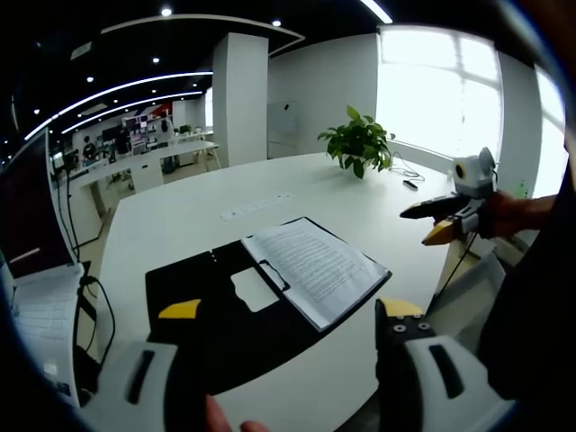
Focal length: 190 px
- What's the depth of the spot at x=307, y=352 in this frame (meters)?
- 0.235 m
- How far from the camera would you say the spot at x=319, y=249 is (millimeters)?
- 445 mm
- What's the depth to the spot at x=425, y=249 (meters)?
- 0.442 m
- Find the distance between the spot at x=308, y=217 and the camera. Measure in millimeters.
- 598 mm
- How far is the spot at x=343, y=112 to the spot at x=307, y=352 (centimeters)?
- 291.8 cm
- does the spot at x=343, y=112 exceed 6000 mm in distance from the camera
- No
